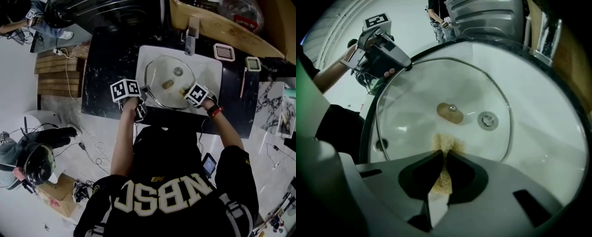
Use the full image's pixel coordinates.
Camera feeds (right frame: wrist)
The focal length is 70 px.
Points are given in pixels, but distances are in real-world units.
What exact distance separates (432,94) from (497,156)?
253 mm

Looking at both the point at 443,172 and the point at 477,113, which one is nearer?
the point at 443,172

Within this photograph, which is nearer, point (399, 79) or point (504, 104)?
point (504, 104)

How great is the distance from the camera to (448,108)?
0.157 metres

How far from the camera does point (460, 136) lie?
0.172 meters

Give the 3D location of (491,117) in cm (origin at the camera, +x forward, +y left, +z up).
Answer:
(17.8, -13.2, 0.1)

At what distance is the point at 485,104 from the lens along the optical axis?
0.635 ft

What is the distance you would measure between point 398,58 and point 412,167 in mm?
195

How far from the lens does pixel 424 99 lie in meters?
0.213

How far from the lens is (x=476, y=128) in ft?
0.579

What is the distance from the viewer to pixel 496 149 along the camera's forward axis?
14.0cm

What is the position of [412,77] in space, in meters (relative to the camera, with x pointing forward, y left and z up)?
(0.207, 0.112, 0.138)

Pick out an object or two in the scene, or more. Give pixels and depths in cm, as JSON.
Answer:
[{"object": "drain", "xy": [486, 121], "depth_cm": 17.8}]

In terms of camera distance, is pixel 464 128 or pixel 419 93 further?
pixel 419 93

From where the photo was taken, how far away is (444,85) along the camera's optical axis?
0.722ft

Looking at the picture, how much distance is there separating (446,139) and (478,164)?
6.4 cm

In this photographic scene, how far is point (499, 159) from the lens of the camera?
0.127 meters

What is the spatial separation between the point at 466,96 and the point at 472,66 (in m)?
0.130
